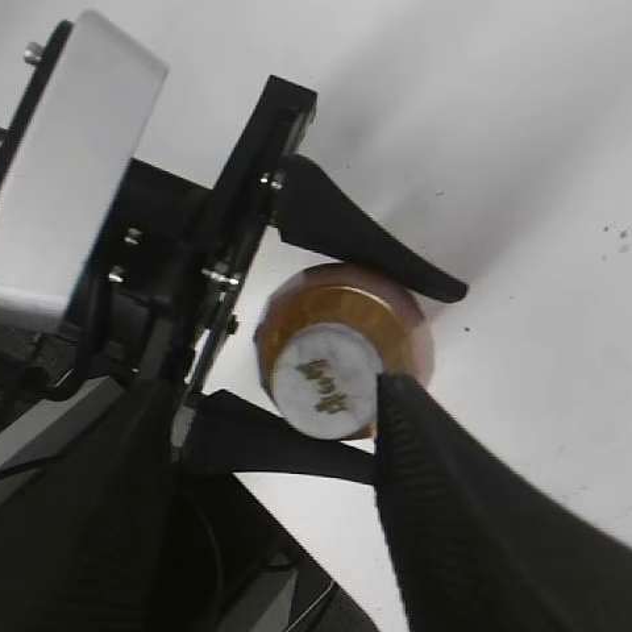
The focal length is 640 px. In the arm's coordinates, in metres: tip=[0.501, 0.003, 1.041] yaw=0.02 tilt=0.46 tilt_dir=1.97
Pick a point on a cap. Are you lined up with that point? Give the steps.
Cap: pixel (327, 383)
Going straight down, the gripper lands at: (306, 386)
Error right in the picture: about 0.006 m
Error up in the picture: about 0.001 m
Picture right, in the arm's axes = (cos(yaw), sin(yaw)) = (cos(0.02), sin(0.02)) = (1.000, 0.020)
Picture up, in the arm's axes = (-sin(yaw), cos(yaw)) = (-0.020, 1.000)
Move = error right * picture right + error up * picture up = 0.006 * (1.000, 0.020) + 0.001 * (-0.020, 1.000) = (0.006, 0.001) m
New position = tip + move = (0.501, 0.003) + (0.006, 0.001) = (0.507, 0.004) m
Length of the move = sqrt(0.006^2 + 0.001^2) = 0.006 m
Lined up (within 0.02 m)? 0.006 < 0.02, so yes
